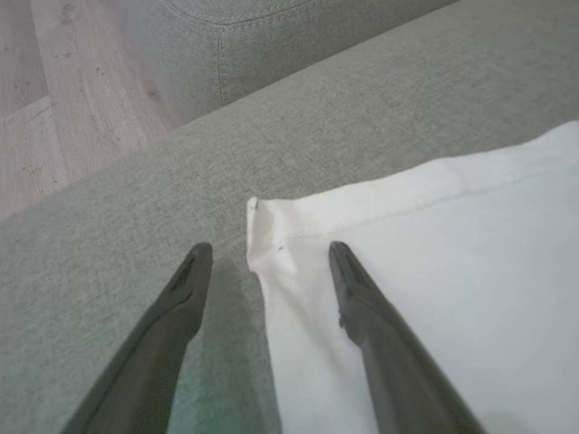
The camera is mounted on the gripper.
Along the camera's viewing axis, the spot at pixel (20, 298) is 10.9cm out.
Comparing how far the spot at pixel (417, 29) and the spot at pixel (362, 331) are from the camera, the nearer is the spot at pixel (362, 331).
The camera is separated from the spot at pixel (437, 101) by 13.9cm.
